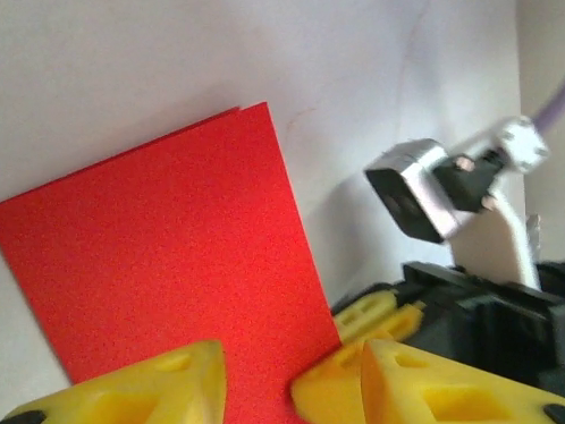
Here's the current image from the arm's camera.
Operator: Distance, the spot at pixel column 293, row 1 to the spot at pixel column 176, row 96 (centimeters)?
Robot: Just about 8.2 centimeters.
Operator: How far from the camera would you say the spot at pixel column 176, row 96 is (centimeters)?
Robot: Looks like 15.6 centimeters.
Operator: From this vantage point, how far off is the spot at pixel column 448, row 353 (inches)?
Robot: Depth: 6.8 inches.
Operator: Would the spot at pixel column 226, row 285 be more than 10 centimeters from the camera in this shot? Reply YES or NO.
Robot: YES
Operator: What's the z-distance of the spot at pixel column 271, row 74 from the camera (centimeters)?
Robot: Maybe 19.2 centimeters.
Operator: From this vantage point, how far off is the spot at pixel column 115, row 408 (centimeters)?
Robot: Looks like 7.4 centimeters.
